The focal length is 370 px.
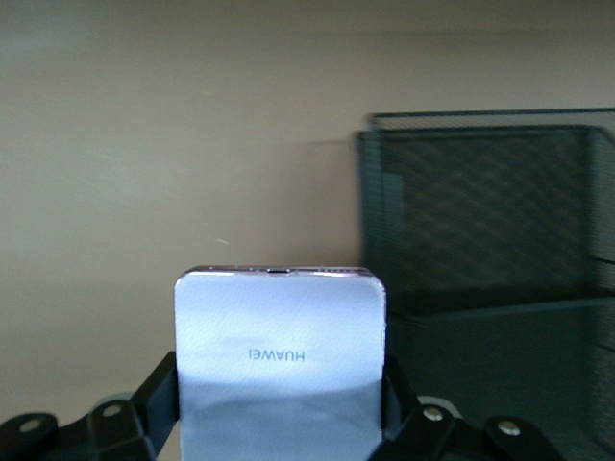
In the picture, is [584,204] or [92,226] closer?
[92,226]

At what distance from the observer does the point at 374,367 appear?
13.0 centimetres

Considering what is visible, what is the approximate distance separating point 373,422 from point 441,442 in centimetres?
4.0

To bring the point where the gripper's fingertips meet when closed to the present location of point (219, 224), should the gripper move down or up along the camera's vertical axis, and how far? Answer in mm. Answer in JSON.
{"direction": "up", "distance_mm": 67}

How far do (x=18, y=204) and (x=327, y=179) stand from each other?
0.931ft

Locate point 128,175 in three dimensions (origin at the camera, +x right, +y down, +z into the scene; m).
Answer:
(-0.168, -0.052, 0.342)

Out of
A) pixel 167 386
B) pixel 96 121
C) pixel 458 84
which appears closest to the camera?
pixel 167 386

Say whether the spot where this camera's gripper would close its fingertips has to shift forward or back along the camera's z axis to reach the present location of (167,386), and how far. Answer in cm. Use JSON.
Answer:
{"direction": "back", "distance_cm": 3.3}

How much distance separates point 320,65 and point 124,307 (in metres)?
0.293

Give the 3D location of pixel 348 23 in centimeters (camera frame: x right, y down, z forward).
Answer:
(3.6, -19.7, 34.9)

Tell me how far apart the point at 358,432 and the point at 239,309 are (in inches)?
2.44

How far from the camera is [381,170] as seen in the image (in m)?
0.357

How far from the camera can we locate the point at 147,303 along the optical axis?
13.73 inches

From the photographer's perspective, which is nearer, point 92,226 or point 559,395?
point 92,226

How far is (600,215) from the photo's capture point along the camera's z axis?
0.368 metres

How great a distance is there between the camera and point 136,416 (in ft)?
0.363

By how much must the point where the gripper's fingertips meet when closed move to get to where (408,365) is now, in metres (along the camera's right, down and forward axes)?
(0.109, 0.072, 0.202)

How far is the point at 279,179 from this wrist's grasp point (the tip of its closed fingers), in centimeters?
21.8

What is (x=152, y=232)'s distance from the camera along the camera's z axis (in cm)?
34.6

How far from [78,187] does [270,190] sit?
6.93 inches

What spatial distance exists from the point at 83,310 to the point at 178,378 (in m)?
0.263

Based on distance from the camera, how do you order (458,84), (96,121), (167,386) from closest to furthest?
(167,386), (96,121), (458,84)

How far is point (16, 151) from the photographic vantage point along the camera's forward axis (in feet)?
1.094

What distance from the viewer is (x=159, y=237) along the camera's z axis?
0.347 meters

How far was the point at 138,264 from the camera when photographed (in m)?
0.347

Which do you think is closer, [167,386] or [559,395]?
[167,386]

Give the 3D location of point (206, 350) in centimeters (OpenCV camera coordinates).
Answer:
(-3.7, 4.2, 13.3)
